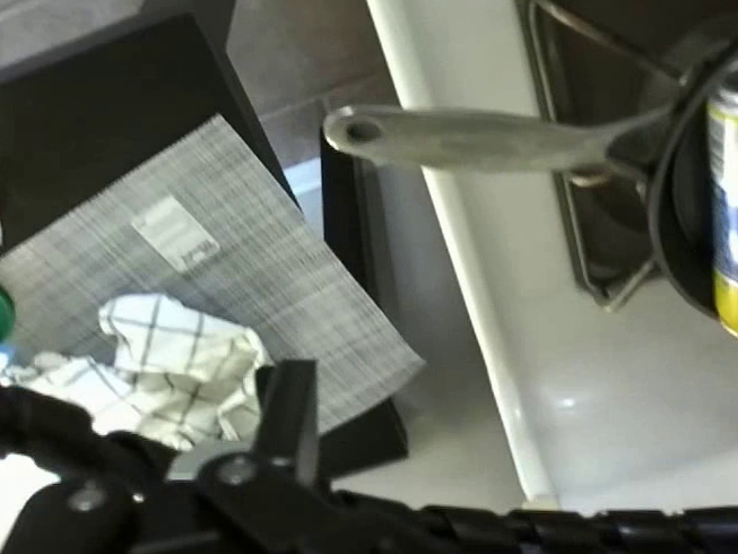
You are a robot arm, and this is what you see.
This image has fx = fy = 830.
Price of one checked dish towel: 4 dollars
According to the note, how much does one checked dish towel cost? 4 dollars
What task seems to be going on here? Possibly moving a can into or out of a pan
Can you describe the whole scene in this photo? The view looks down on a white stove with a dark pan on it, its grey handle sticking out over the edge, and a can with blue and yellow on it at the right. To the left, a grey woven mat with a white label and a crumpled white checked cloth lie on a dark surface. Black parts of a gripper or robot show along the bottom.
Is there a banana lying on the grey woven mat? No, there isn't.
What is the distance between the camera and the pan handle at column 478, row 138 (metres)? 0.357 metres.
